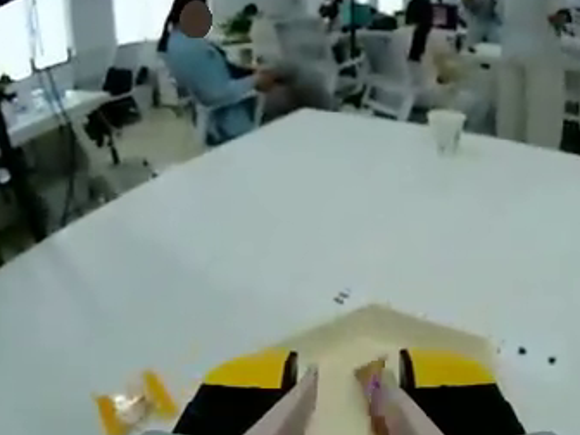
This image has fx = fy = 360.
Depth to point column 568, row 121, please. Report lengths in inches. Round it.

75 inches

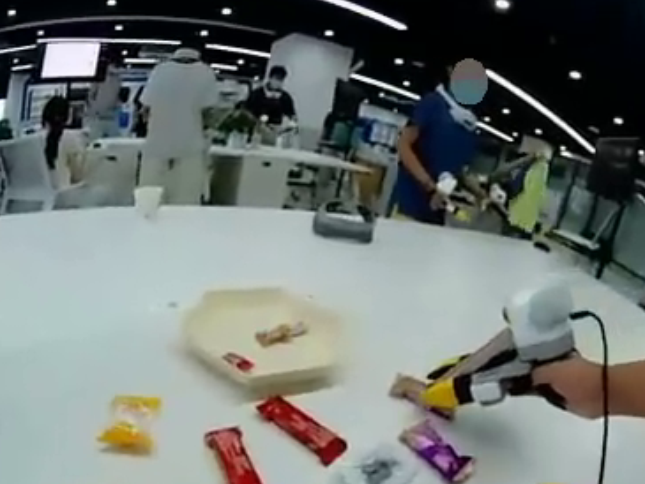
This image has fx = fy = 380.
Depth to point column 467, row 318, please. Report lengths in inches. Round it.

27 inches

